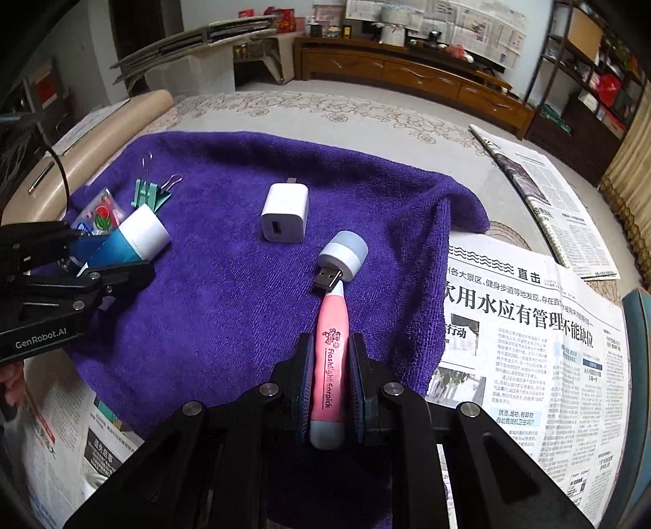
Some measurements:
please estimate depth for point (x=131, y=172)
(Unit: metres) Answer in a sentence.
In this image, the depth of point (x=131, y=172) is roughly 0.192 m.
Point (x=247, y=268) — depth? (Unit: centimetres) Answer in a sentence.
Point (x=247, y=268) appears at a camera distance of 14.8 cm.
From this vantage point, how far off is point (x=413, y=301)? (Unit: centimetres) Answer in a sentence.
Along the camera's viewing axis, point (x=413, y=301) is 12.1 cm out.
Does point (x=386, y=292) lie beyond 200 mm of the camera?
No
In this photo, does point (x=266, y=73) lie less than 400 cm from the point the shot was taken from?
Yes
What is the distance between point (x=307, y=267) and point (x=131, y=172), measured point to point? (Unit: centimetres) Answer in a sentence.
Point (x=131, y=172) lies at a distance from point (x=307, y=267) of about 23.6 cm.
